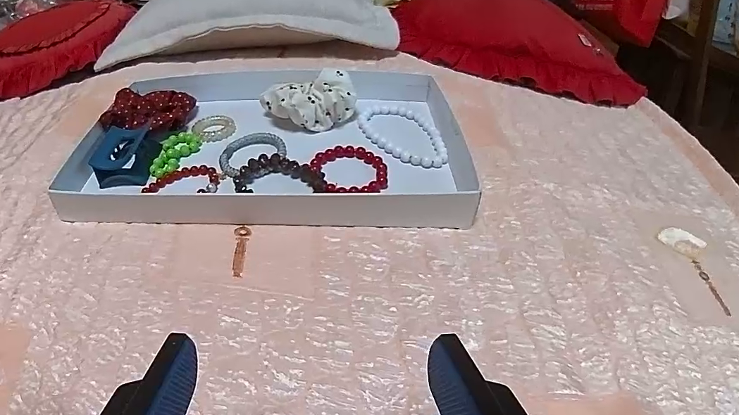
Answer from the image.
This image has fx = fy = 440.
Input: How must the blue hair clip at 119,156 translate in the camera frame (left/right, up/down, forward/back) to arrive where the shallow white tray at 267,214 is?
A. 139 mm to the right, then 55 mm up, then 50 mm back
B. 139 mm to the left, then 55 mm up, then 50 mm back
C. 139 mm to the left, then 55 mm down, then 50 mm back
D. 139 mm to the right, then 55 mm down, then 50 mm back
Output: D. 139 mm to the right, then 55 mm down, then 50 mm back
Input: Which direction, right or left, gets the dark red scrunchie at 151,105 over to the shallow white tray at 267,214?
A. right
B. left
Output: A. right
Input: Which horizontal direction in the frame leads the white spotted scrunchie at 309,102 to the dark red scrunchie at 151,105?
A. left
B. right
Output: A. left
Input: If the robot picked up the white pillow at 253,10 and carried it to the shallow white tray at 267,214, would that object end up farther from the camera or closer to it than where it started?
A. closer
B. farther
Output: A. closer
Input: The white pillow at 253,10: which way does the blue hair clip at 119,156 have to move to get there, right or left?
A. right
B. left
Output: A. right
Input: Which direction in the image, down or up, should the dark red scrunchie at 151,105 be moved toward the white pillow at 253,10?
A. down
B. up
Output: B. up
